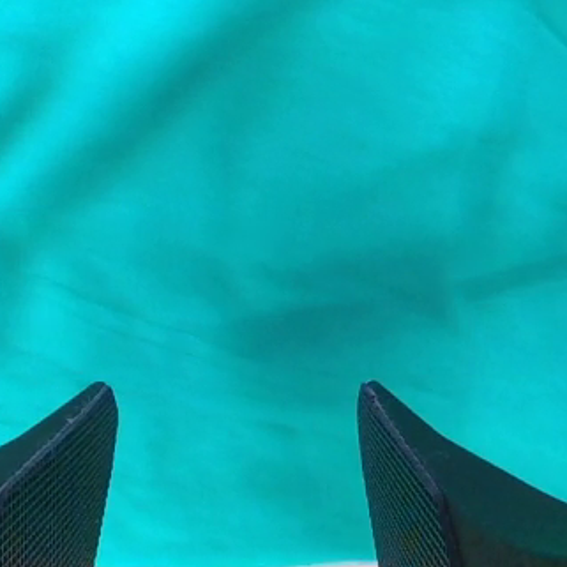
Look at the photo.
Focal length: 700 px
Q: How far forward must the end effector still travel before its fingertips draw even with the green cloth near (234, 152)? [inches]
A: I'd say 2.2 inches.
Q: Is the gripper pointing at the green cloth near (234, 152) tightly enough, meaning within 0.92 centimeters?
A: No
